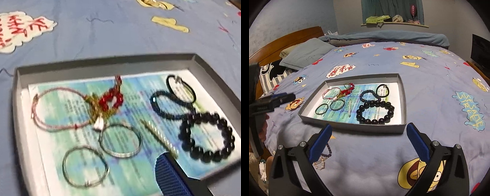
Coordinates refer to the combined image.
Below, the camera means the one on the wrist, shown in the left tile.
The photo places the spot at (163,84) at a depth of 345 millimetres.
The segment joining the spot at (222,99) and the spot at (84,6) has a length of 361 millimetres.
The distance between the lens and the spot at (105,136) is 252 millimetres.
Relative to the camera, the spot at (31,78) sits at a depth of 270 millimetres.
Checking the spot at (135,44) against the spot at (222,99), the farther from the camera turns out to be the spot at (135,44).
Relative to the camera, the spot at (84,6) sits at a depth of 494 millimetres.
